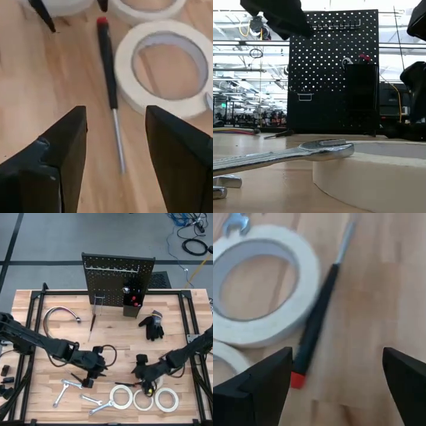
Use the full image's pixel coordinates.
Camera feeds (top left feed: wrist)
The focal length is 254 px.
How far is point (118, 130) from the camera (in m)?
0.25
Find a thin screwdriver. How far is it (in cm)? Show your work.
Pixel: (111, 88)
Edges: (101, 17), (123, 172)
Apparent span = √((123 − 101)² + (172 − 17)²) = 157 px
True span ≈ 17.2 cm
Distance = focal length × true span / apparent span = 254 × 17.2 / 157 = 27.8 cm
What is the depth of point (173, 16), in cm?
29.7
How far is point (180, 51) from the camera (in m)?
0.29
